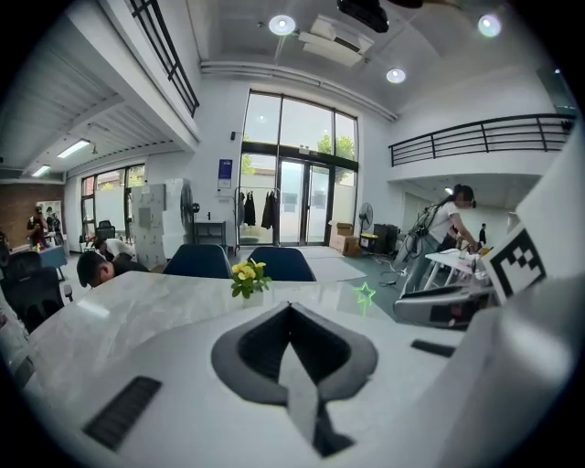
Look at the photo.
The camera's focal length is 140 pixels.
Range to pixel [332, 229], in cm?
382.7

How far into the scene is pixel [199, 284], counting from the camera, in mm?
478

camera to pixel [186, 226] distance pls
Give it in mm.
2123

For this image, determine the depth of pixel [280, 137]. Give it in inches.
123.3

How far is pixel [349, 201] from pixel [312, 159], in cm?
174.4

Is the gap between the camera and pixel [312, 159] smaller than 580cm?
Yes.

